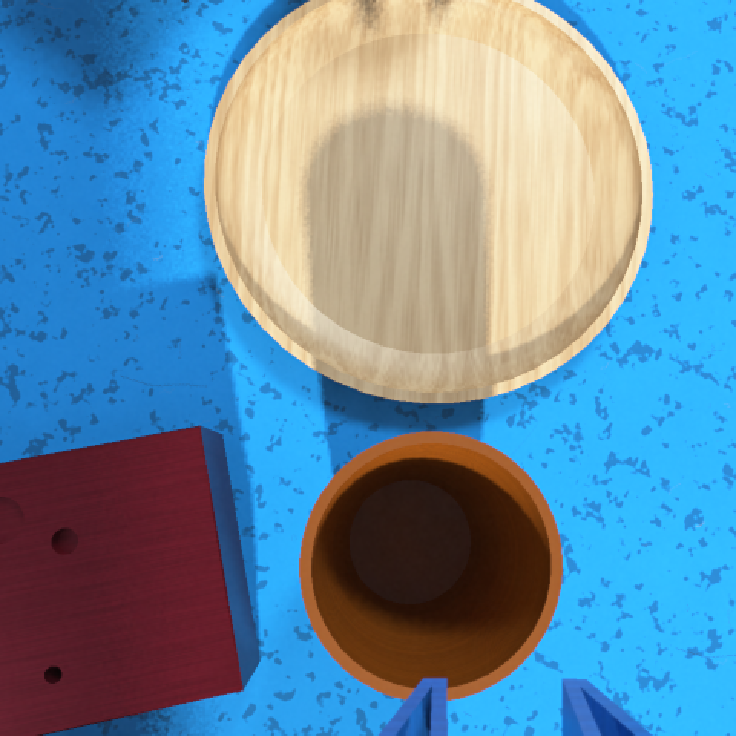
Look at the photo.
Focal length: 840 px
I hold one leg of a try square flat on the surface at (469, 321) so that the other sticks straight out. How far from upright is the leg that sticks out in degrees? 0 degrees
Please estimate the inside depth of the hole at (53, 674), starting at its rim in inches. 0.4 inches
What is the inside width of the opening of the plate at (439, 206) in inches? 6.2 inches
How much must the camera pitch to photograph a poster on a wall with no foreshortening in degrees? 82 degrees
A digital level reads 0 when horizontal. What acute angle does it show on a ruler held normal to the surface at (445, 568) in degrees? 90 degrees
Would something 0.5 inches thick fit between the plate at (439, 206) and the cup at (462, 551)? yes
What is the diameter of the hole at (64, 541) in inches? 0.3 inches
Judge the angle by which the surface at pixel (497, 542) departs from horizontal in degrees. 83 degrees
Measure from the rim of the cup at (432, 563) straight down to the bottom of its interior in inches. 3.6 inches
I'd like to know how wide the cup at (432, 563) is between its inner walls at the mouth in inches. 2.3 inches
